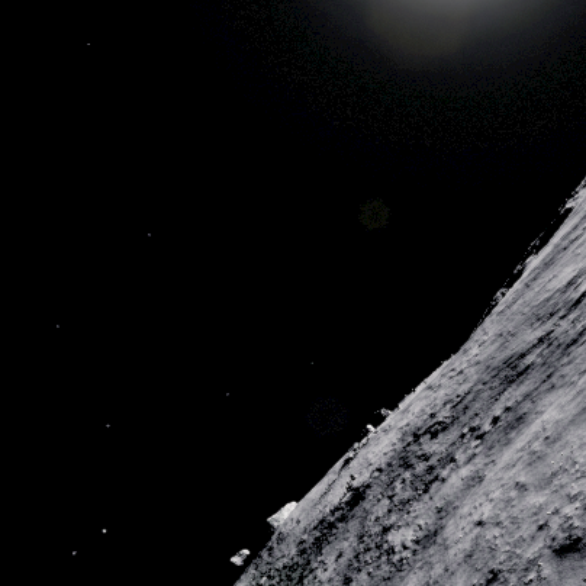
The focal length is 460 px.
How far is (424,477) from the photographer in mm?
21885

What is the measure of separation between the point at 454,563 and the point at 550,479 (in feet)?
12.3

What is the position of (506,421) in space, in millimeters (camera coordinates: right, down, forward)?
(7691, 4596, 15540)

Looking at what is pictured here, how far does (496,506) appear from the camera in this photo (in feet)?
33.8

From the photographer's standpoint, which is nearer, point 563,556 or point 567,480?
point 563,556

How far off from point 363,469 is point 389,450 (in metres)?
7.27

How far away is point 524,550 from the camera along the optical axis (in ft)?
24.6

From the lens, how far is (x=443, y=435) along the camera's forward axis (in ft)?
80.0

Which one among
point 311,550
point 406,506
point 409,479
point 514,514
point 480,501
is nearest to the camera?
point 514,514

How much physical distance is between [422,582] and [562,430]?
20.5 ft

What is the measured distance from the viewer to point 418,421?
3422 centimetres

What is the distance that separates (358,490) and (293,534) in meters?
16.0

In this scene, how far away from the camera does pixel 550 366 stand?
14697mm

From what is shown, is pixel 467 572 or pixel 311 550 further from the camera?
pixel 311 550

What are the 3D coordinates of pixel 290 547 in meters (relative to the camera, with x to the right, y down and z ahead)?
(0.15, 24.90, 45.17)

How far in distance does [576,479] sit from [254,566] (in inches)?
2170

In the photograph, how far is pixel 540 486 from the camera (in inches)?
342

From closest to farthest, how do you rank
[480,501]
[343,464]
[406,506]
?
[480,501] < [406,506] < [343,464]

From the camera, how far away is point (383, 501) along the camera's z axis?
25.8 m

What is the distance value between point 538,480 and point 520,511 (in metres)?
0.74

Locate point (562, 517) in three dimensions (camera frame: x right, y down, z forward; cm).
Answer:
(445, 370, 702)

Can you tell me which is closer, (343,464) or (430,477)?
(430,477)

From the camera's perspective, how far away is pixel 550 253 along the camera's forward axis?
38.0 metres
